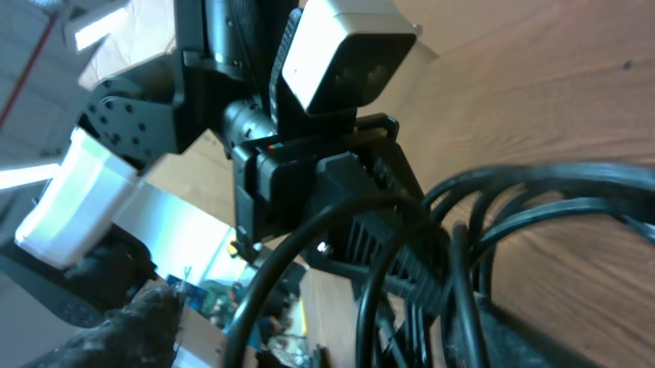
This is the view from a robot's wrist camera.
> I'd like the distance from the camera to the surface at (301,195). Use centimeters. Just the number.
16.1
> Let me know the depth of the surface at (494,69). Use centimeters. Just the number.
61.9
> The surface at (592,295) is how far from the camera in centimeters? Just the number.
27.2
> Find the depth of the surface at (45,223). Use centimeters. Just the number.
29.4
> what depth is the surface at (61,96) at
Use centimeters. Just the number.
334.0
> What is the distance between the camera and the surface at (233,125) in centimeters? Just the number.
21.3
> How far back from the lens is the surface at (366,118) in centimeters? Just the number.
20.1
